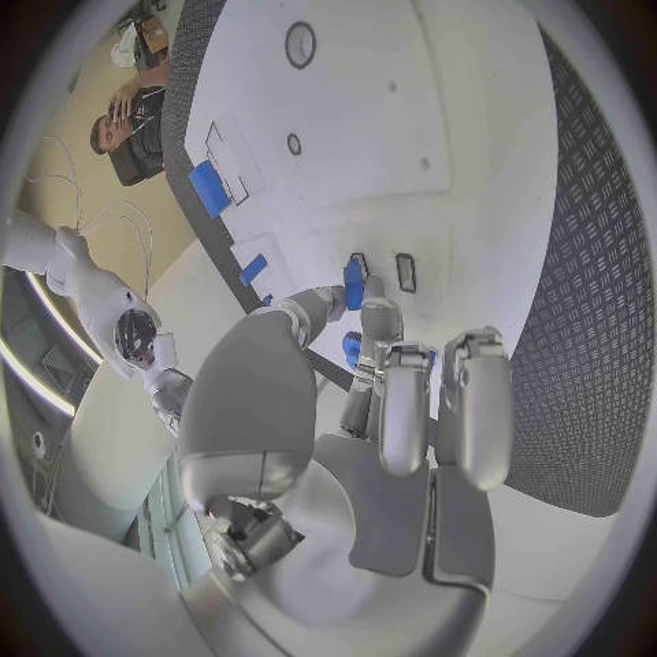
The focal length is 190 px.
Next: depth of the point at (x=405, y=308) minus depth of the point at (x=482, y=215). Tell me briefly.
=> The gap is 6.4 centimeters.
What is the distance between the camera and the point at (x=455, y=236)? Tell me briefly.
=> It's roughly 7.6 centimeters from the lens.
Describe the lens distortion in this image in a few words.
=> Strong fisheye distortion with dark, rounded edges
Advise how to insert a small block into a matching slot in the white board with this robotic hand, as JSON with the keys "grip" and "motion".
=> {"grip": "pinch the sides gently between the thumb and a fingertip", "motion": "line the block up with the slot's outline, then lower it slowly without forcing it"}
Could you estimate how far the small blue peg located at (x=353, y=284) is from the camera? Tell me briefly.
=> Somewhere near 12.0 centimeters.
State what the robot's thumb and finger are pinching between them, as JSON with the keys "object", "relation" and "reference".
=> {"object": "blue block", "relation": "between", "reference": "the robot's thumb and finger"}
